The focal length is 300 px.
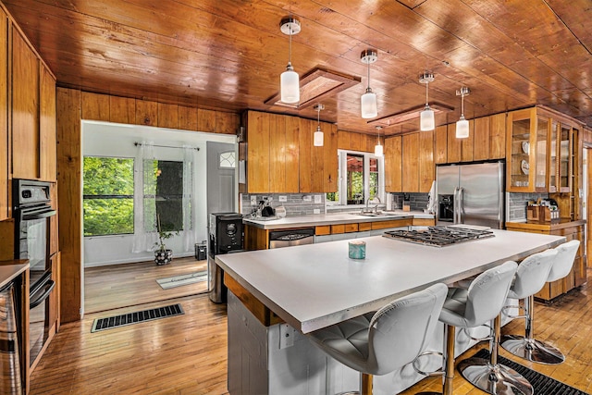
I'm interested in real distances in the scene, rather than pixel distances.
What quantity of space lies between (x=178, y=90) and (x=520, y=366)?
150 inches

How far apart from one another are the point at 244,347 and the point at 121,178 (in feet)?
15.6

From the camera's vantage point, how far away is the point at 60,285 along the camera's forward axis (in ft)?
9.61

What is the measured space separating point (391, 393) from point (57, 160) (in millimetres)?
3448

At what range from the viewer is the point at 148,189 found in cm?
530

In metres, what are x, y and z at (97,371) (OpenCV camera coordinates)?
(-1.45, 1.27, 2.17)

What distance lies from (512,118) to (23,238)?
505cm

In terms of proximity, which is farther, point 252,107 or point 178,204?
point 178,204

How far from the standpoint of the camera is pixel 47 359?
2301 millimetres

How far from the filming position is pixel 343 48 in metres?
2.13

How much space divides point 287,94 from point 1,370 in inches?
84.9

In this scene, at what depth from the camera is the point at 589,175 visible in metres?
4.99

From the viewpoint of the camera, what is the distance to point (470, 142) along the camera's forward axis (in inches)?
168

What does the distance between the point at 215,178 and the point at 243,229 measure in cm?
196

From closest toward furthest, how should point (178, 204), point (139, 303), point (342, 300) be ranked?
1. point (342, 300)
2. point (139, 303)
3. point (178, 204)

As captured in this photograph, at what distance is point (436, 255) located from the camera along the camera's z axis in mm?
1875

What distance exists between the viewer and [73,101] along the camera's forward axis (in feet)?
9.70

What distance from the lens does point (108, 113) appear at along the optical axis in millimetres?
3150

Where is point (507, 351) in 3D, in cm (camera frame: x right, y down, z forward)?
(174, 126, 244)

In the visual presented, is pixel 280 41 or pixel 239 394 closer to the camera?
pixel 239 394

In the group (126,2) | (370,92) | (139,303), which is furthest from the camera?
(139,303)

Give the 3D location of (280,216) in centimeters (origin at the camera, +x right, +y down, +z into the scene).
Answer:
(-20, 26, 391)

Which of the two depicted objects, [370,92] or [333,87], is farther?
[333,87]
